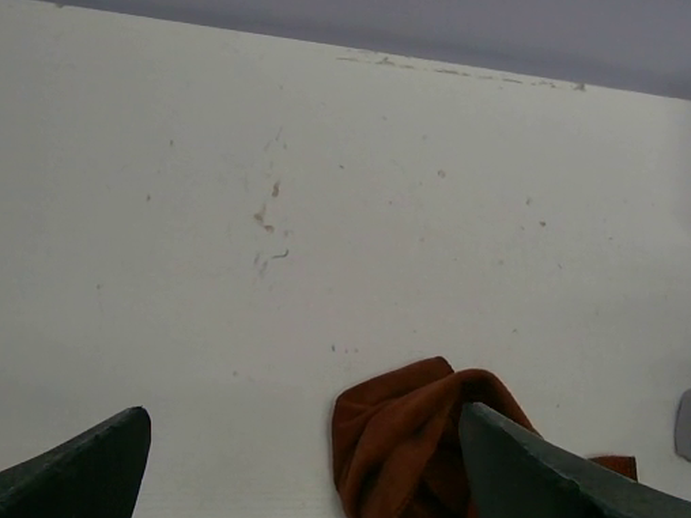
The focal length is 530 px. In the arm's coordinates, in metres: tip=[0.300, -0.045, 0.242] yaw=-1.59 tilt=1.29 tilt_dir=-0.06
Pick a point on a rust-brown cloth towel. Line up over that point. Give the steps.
Rust-brown cloth towel: pixel (397, 457)
Going straight down, the gripper lands at: (264, 510)
Offset right in the picture: about 0.079 m
Offset up in the picture: about 0.028 m
Picture right, in the arm's axes = (cos(yaw), sin(yaw)) = (cos(-1.59), sin(-1.59)) = (-0.019, -1.000)
Picture up, in the arm's axes = (-sin(yaw), cos(yaw)) = (1.000, -0.019)
Move = offset right * picture right + offset up * picture up = 0.079 * (-0.019, -1.000) + 0.028 * (1.000, -0.019) = (0.026, -0.080) m
New position = tip + move = (0.300, -0.045) + (0.026, -0.080) = (0.326, -0.125) m
Length of the move = sqrt(0.026^2 + (-0.080)^2) = 0.084 m
Lined up before moving (within 0.02 m)? 0.084 >= 0.02, so no
